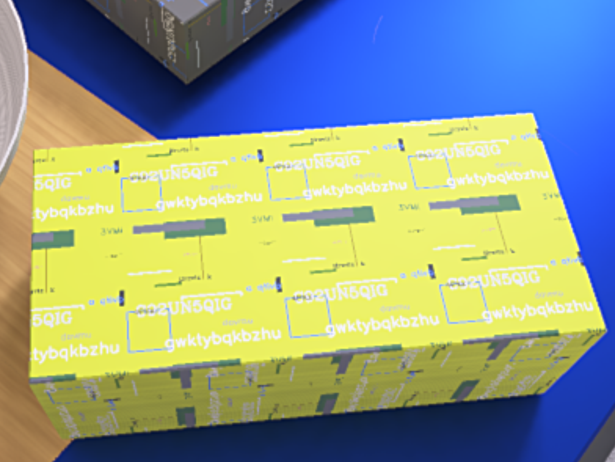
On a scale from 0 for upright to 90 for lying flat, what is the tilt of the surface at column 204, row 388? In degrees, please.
0°
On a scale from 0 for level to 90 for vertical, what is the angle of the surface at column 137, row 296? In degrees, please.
0°
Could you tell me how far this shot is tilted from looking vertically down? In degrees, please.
30°
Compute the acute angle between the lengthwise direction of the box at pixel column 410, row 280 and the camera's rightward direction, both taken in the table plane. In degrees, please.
8°
